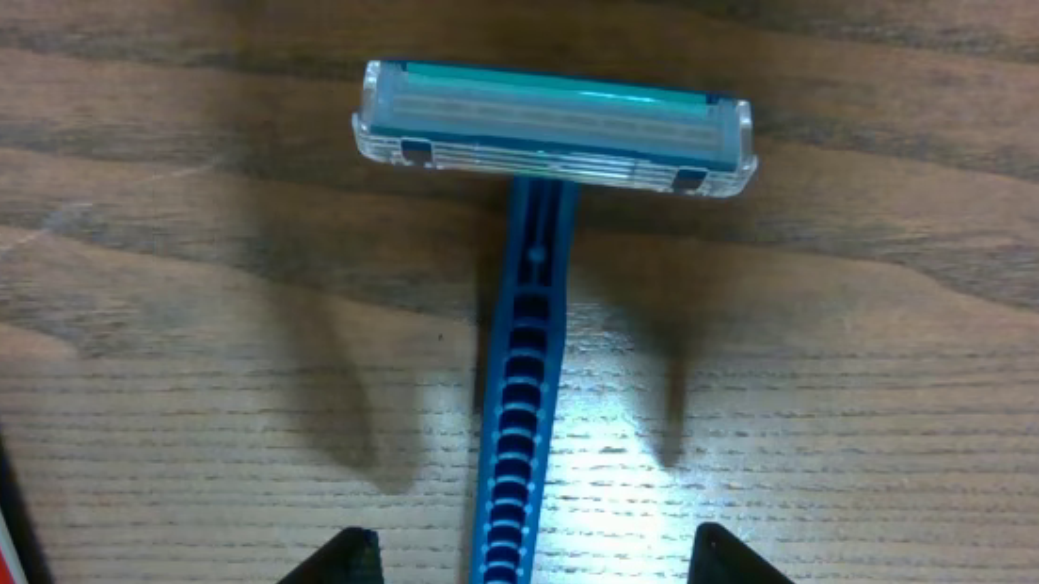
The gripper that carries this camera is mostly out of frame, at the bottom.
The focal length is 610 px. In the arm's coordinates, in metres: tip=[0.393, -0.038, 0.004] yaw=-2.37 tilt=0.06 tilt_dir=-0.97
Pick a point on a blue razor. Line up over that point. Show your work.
Blue razor: at (518, 377)
Going straight down, the gripper lands at: (512, 532)
Offset right in the picture ≈ 0.000 m
Offset up in the picture ≈ 0.029 m
Picture right, in the arm's axes = (cos(yaw), sin(yaw)) = (cos(-2.37), sin(-2.37)) = (-0.717, -0.697)
Picture up, in the arm's axes = (-sin(yaw), cos(yaw)) = (0.697, -0.717)
Move = offset right · picture right + offset up · picture up = 0.000 · (-0.717, -0.697) + 0.029 · (0.697, -0.717) = (0.020, -0.021) m
New position = tip + move = (0.393, -0.038) + (0.020, -0.021) = (0.413, -0.059) m
Distance to move = √(0.020² + (-0.021)²) = 0.029 m
Lined up to begin with (within 0.02 m)? 0.029 ≥ 0.02, so no
